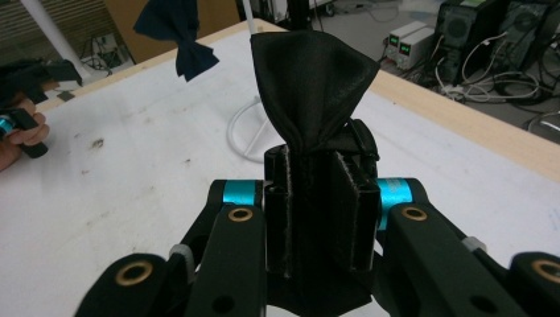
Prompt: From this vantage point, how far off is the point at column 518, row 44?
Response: 1269 mm.

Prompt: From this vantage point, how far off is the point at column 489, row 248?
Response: 216 mm.

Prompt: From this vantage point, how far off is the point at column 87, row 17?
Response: 2266 mm.

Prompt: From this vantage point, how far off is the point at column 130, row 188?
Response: 325 mm.

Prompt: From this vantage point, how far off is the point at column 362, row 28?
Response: 2109 mm.

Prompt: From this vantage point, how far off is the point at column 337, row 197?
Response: 83 mm.

